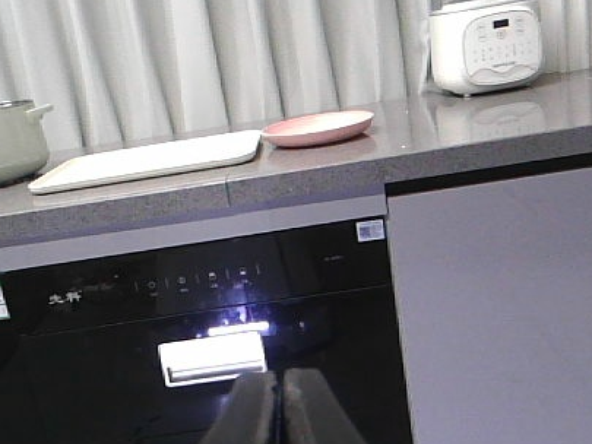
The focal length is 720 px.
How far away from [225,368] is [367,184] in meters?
0.361

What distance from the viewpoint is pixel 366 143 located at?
1.175 metres

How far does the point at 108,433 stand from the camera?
3.804ft

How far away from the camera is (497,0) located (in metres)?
1.439

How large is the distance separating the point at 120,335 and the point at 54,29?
0.882 meters

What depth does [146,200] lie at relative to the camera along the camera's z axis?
1.059 metres

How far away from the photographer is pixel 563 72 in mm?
1607

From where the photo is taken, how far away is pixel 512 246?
3.585 feet

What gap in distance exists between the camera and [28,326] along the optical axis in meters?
1.112

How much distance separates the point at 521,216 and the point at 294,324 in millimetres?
376

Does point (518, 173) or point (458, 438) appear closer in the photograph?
point (518, 173)

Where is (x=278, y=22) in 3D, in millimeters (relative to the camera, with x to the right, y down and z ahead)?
(-39, -448, 1644)

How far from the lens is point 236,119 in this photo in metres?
1.734

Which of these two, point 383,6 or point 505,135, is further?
point 383,6

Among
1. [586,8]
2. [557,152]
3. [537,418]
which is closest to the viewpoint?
[557,152]

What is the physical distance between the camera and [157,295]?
110.2 cm

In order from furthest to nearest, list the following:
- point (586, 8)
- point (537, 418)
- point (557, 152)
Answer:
point (586, 8)
point (537, 418)
point (557, 152)

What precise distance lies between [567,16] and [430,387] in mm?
918

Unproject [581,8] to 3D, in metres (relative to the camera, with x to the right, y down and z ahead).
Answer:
(0.610, -0.459, 1.591)

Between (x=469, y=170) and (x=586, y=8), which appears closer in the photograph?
(x=469, y=170)

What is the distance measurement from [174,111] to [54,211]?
711 mm

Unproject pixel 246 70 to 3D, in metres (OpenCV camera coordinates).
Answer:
(-0.115, -0.351, 1.693)

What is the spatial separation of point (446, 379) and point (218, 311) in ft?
1.248
